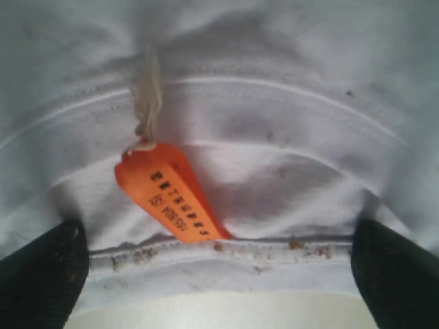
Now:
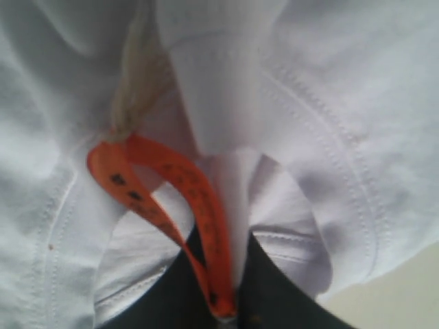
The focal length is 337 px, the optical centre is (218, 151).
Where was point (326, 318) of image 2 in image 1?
on the gripper
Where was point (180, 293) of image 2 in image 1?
on the gripper
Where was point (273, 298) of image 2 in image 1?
on the gripper
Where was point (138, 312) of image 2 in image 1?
on the gripper
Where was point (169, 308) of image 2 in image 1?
on the gripper
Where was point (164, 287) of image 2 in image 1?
on the gripper
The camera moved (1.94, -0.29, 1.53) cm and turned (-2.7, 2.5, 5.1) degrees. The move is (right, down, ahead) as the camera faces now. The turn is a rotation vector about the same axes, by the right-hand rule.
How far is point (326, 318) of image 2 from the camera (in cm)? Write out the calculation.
In image 1: it moves with the camera, so can't triangulate
Depth ≈ 6.4 cm
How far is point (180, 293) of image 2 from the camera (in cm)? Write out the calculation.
In image 1: it moves with the camera, so can't triangulate
Depth ≈ 7.3 cm
